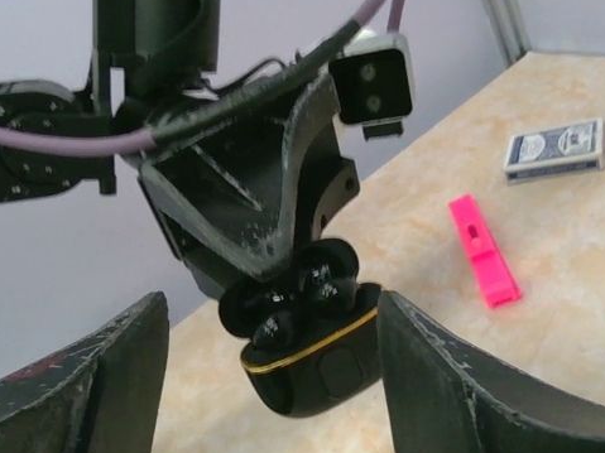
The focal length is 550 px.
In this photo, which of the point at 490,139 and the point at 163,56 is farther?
the point at 490,139

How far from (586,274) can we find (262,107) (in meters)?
0.323

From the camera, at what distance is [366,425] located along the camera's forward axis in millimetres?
425

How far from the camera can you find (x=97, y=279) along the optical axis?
0.674 metres

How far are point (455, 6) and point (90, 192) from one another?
0.550 meters

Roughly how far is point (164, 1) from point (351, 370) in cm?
21.2

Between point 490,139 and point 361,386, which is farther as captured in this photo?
point 490,139

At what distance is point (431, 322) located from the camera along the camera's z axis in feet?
0.392

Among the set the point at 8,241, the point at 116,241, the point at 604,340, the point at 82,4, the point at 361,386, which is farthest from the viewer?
the point at 116,241

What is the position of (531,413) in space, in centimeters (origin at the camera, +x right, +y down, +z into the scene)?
(3.0, 2.5, 7.2)

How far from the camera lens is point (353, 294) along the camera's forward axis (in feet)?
0.589

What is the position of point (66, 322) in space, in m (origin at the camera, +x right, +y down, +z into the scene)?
(-0.296, 0.120, 0.673)

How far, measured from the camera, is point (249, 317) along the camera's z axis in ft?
0.601

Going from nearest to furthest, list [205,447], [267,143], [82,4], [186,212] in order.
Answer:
[186,212]
[267,143]
[205,447]
[82,4]

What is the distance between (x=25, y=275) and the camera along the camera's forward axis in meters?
0.634

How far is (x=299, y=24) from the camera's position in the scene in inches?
26.75

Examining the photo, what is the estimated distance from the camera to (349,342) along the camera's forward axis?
17.6 centimetres

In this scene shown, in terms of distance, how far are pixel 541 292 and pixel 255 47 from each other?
0.430m

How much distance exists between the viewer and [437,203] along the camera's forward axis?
60.1 centimetres

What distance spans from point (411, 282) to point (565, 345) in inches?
6.26

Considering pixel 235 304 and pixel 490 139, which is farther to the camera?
pixel 490 139

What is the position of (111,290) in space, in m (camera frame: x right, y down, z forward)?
(-0.243, 0.082, 0.687)

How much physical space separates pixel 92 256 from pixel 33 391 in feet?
2.039
